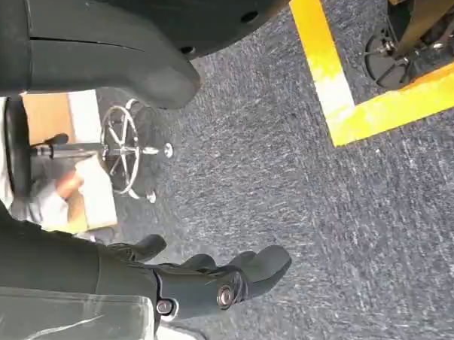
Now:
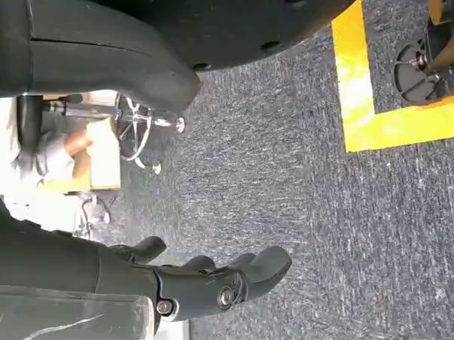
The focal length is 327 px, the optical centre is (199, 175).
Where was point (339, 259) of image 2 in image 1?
[348, 254]
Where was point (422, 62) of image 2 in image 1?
[389, 47]
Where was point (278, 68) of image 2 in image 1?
[255, 79]
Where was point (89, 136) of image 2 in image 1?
[80, 175]
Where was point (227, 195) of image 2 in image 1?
[226, 210]
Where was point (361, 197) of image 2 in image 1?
[357, 188]
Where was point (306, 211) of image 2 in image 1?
[307, 212]
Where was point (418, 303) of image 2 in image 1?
[435, 283]
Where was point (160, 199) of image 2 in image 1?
[159, 227]
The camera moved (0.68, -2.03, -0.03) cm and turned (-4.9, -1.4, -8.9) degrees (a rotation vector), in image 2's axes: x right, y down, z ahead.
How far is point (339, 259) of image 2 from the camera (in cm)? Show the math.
Same point in image 1: (348, 254)
Lens distortion: small
Corrected for the turn = (348, 254) rotated by (4.9, 1.4, 8.9) degrees = (343, 248)
Parallax in y = 248 - 259 = -11 px
Pixels from centre = 248 - 175 = 73 px
Depth = (focal length * move down - pixels from centre * move ahead) / parallax = (327 * (-2.03) - 73 * (-0.03)) / (-11) = (-663.81 - (-2.19)) / (-11) = -661.62 / (-11) = 60.1 cm
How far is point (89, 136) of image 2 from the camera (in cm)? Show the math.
Same point in image 1: (80, 175)
Lens distortion: small
Corrected for the turn = (80, 175) rotated by (4.9, 1.4, 8.9) degrees = (92, 129)
Parallax in y = 129 - 136 = -7 px, too small to triangulate
Estimated depth ~ 108.2 cm
